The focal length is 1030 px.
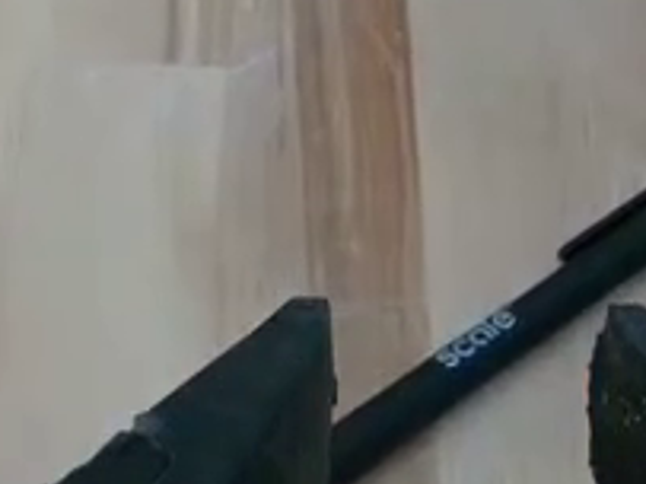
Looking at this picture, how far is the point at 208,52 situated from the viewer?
0.25m

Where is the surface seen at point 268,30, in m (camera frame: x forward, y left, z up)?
(0.252, 0.013, 0.053)

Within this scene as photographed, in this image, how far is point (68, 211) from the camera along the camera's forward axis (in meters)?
0.22

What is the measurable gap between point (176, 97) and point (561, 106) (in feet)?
0.30

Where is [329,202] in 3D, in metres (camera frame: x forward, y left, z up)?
(0.222, -0.002, 0.009)

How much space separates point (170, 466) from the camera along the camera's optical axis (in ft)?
0.23

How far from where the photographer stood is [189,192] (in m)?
0.22

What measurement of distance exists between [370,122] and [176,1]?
6.1 cm

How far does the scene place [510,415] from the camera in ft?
0.64

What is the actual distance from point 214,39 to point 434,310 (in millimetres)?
89

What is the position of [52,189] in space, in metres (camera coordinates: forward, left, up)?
(0.219, 0.057, 0.011)

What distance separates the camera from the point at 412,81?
9.65 inches

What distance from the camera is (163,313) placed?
0.20m

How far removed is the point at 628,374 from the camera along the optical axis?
8.9 cm

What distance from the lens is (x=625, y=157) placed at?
0.772ft

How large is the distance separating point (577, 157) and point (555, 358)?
0.05 metres

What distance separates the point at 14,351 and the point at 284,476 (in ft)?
0.42
